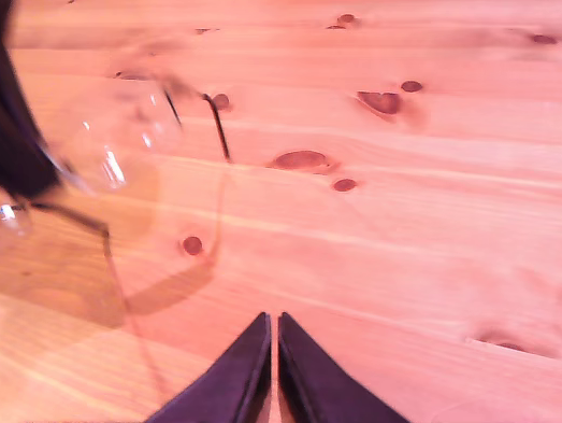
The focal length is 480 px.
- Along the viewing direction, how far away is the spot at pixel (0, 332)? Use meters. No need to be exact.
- 0.28 meters
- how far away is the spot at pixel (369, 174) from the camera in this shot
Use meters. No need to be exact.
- 0.31 meters
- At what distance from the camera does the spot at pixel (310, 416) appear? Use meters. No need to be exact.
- 0.08 meters
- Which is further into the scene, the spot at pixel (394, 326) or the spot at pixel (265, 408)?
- The spot at pixel (394, 326)
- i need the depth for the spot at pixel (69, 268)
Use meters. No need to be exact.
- 0.31 meters
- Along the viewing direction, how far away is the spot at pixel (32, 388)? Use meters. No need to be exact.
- 0.25 meters
